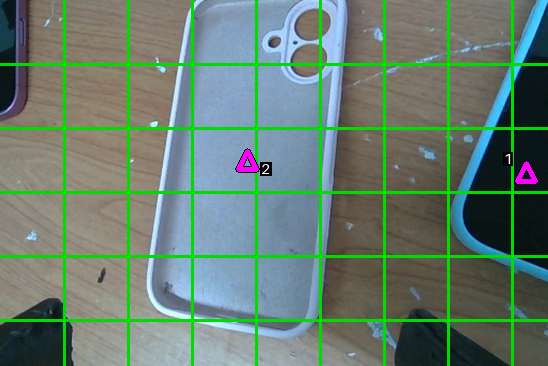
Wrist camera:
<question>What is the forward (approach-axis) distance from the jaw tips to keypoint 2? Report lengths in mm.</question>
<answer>Approx. 101 mm</answer>
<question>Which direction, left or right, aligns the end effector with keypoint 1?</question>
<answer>Right</answer>
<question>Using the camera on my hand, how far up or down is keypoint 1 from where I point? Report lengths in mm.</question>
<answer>9 mm up</answer>
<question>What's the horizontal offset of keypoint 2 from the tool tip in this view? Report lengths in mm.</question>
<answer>5 mm to the right</answer>
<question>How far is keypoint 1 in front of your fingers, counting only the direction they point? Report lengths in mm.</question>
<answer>Approx. 59 mm</answer>
